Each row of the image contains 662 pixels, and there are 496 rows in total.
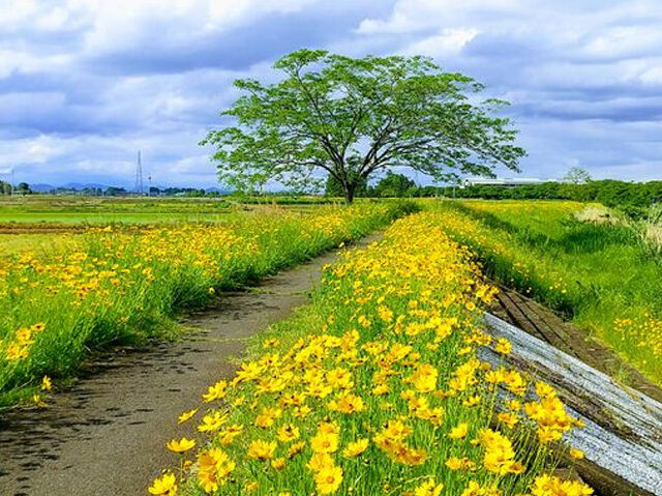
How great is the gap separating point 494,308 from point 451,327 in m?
6.88

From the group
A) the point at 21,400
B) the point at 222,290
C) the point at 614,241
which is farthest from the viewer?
the point at 614,241

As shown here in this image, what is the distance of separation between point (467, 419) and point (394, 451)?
1.16 metres

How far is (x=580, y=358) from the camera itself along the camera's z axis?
10.8 meters

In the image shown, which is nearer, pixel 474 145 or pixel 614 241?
pixel 614 241

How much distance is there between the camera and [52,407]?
5.11 m

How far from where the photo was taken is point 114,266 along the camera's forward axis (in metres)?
8.08

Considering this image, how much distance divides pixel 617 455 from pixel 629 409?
2594mm

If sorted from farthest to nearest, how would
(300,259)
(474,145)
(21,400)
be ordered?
(474,145)
(300,259)
(21,400)

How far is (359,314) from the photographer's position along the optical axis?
6.20 metres

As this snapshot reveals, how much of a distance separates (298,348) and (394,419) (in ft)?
2.66

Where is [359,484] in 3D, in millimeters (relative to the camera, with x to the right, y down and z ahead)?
(98, 813, 2572)

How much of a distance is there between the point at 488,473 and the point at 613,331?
35.2ft

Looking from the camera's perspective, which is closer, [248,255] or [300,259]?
[248,255]

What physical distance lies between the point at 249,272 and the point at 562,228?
23.1m

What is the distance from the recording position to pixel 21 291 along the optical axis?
7.05 m

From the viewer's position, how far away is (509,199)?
7081 centimetres

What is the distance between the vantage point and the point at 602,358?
37.0 ft

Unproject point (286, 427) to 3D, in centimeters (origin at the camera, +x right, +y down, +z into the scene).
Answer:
(-16, 63, 263)

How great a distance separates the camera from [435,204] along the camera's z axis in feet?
106

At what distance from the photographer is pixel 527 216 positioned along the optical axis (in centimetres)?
3556

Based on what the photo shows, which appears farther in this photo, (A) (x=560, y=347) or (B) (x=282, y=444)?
(A) (x=560, y=347)

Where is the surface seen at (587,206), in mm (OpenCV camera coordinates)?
(13914, -2249, 40562)
